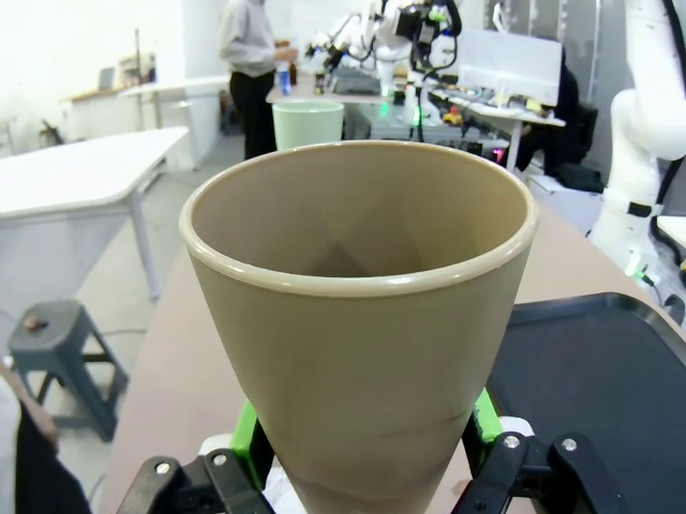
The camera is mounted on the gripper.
### Let me know the depth of the brown cup near (x=359, y=321). Tell me briefly.
The range from the camera to the brown cup near (x=359, y=321) is 0.2 feet.

### How far off is the spot at (x=86, y=257) from whoever took this picture? Tell me briefly.
Relative to the camera, the spot at (x=86, y=257) sits at a depth of 6.7 feet.

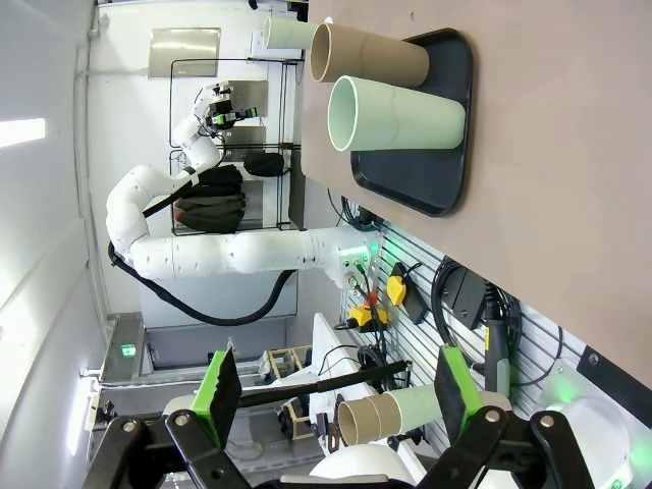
### Let me know the depth of the slatted wall near (x=423, y=267). Tell me briefly.
The range from the camera to the slatted wall near (x=423, y=267) is 2.6 feet.

### How far off is the spot at (x=147, y=310) from whoever took this picture? Tell me briefly.
Relative to the camera, the spot at (x=147, y=310) sits at a depth of 13.7 feet.

